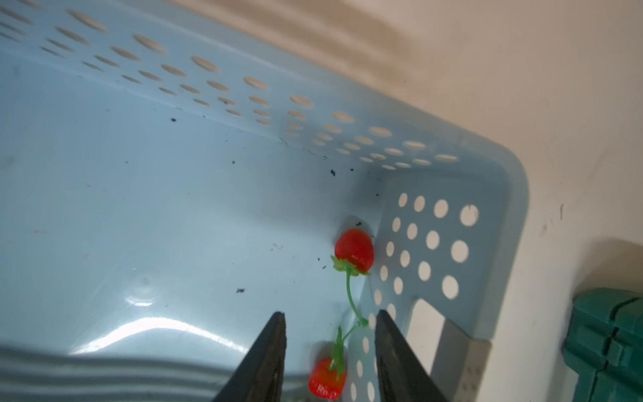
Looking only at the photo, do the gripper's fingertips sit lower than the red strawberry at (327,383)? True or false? false
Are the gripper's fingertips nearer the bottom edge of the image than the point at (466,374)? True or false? false
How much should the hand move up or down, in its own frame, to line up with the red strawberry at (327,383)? down 7.9 centimeters
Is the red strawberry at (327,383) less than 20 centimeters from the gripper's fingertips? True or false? true
